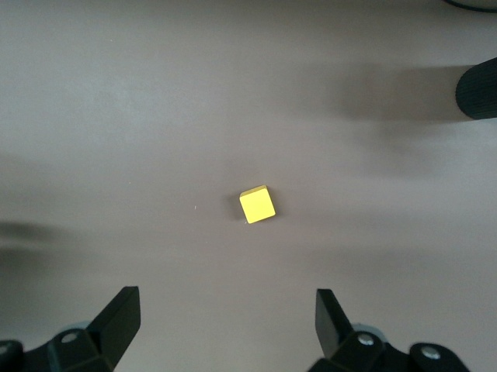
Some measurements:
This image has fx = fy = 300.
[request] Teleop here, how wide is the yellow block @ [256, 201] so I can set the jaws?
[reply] 0.049 meters
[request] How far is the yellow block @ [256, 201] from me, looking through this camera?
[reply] 0.509 meters
